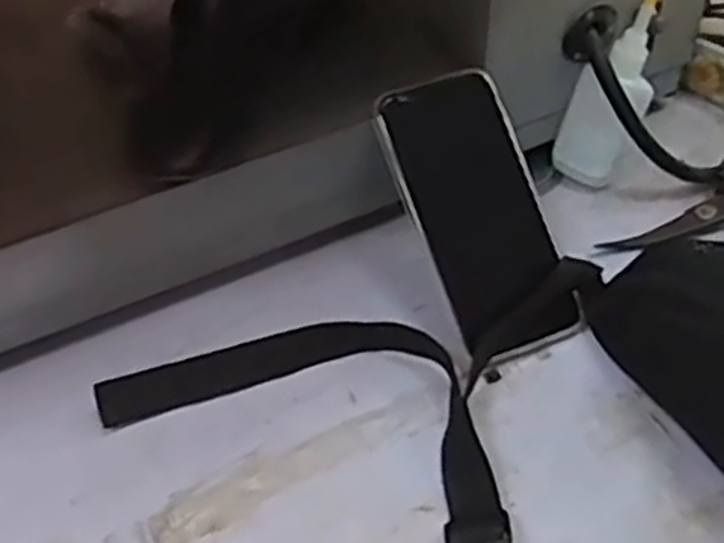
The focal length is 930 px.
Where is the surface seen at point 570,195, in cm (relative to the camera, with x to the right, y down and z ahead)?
(14.3, -5.2, 63.8)

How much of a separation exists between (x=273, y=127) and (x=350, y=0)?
10.7 centimetres

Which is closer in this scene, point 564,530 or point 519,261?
point 564,530

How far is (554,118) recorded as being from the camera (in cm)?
63.5

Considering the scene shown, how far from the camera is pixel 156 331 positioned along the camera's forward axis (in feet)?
1.833

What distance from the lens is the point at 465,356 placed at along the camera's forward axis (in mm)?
518

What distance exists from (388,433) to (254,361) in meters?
0.086

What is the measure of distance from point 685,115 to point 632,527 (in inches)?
14.69

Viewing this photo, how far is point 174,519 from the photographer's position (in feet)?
1.520

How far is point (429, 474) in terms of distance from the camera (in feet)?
1.554

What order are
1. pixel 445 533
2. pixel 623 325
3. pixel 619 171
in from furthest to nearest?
pixel 619 171 → pixel 623 325 → pixel 445 533

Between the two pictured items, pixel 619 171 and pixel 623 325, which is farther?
pixel 619 171

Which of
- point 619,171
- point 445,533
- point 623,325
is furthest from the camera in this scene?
point 619,171

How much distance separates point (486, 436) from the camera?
0.494 meters

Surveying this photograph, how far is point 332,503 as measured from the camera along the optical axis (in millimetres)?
468

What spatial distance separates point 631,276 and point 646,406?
2.79 inches

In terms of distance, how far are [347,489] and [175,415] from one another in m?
0.106

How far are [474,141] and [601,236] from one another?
117mm

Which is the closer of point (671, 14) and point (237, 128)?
point (237, 128)

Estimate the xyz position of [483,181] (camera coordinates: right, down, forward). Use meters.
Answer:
(0.071, -0.052, 0.543)

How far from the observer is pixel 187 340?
0.554 meters

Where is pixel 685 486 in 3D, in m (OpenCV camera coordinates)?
(0.162, 0.108, 0.467)

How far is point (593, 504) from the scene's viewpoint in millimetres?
459
